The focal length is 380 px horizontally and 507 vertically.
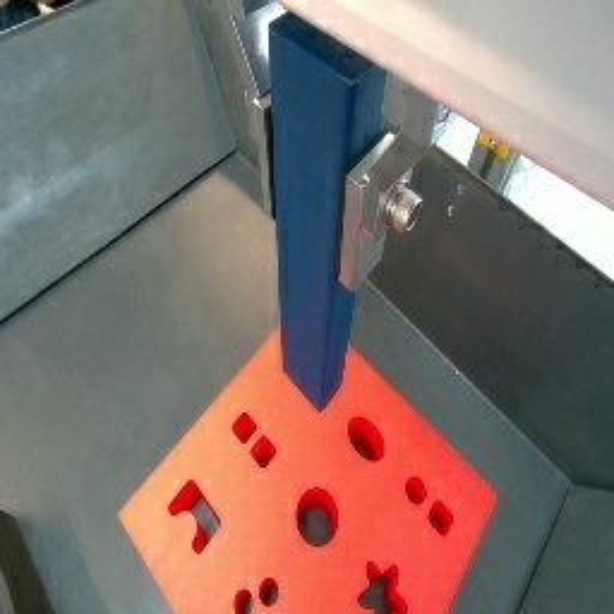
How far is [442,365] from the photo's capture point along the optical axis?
0.430 meters

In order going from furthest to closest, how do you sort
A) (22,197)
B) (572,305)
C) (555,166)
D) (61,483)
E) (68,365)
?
(22,197) > (68,365) > (61,483) > (572,305) > (555,166)

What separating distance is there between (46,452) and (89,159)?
272 millimetres

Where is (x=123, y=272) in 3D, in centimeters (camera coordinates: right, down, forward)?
(-22.4, -3.3, 47.2)

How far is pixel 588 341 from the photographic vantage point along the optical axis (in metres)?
0.328

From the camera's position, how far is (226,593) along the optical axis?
0.282 m

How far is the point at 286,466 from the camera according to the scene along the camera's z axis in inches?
12.80

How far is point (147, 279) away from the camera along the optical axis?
1.536 ft

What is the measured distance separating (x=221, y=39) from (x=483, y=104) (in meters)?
0.538

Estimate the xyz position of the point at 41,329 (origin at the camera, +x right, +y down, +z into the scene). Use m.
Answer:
(-0.301, 0.020, 0.432)

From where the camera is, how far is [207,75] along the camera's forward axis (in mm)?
554

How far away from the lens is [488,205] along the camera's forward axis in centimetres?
35.4

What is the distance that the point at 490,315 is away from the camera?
15.13 inches

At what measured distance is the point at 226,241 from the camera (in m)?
0.500

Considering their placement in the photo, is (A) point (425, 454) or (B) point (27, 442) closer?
(A) point (425, 454)

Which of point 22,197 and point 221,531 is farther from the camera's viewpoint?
point 22,197

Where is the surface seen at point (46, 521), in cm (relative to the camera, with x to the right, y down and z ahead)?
(-23.5, 15.0, 34.4)

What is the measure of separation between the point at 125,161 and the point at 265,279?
0.224 m

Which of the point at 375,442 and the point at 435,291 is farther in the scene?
the point at 435,291

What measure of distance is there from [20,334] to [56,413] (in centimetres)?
9.8

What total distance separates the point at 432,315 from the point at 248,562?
0.278 meters

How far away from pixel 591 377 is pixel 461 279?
0.130m

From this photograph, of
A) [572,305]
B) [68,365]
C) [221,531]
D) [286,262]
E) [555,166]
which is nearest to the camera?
[555,166]
